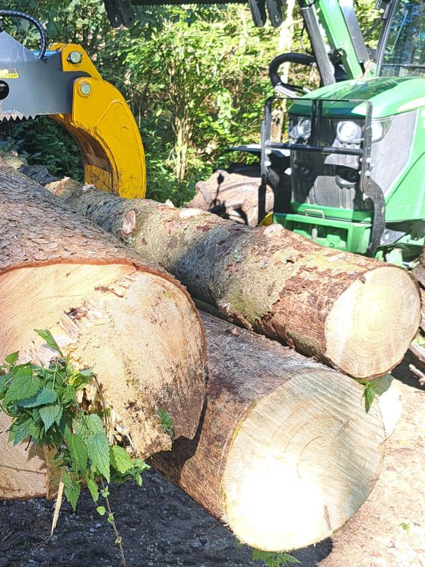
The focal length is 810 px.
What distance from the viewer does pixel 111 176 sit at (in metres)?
5.85

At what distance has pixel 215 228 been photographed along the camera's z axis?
445cm

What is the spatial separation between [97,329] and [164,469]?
2.90 feet

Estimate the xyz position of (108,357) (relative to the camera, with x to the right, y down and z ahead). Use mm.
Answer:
(-295, 210, 2275)

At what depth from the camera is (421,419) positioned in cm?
526

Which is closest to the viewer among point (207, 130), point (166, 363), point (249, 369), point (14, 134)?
point (166, 363)

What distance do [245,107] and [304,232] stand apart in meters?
6.80

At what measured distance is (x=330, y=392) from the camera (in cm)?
282

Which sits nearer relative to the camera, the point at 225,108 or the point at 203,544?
the point at 203,544

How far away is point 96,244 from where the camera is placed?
2606 mm

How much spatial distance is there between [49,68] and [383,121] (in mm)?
2148

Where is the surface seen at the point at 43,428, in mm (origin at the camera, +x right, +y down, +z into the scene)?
(-449, 385, 2123)

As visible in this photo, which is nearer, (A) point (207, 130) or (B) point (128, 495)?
(B) point (128, 495)

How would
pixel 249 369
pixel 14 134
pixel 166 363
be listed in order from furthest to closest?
pixel 14 134 → pixel 249 369 → pixel 166 363

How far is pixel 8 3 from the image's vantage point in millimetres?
8554

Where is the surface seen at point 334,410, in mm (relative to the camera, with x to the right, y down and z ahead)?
(408, 433, 2827)

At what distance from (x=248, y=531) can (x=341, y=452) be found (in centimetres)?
43

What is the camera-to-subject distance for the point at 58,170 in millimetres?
9298

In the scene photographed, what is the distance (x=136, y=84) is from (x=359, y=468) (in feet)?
28.2

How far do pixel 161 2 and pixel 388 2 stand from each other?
1.93 meters

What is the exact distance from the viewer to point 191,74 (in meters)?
10.5

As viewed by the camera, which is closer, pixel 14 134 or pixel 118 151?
pixel 118 151

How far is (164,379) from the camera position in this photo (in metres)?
2.40
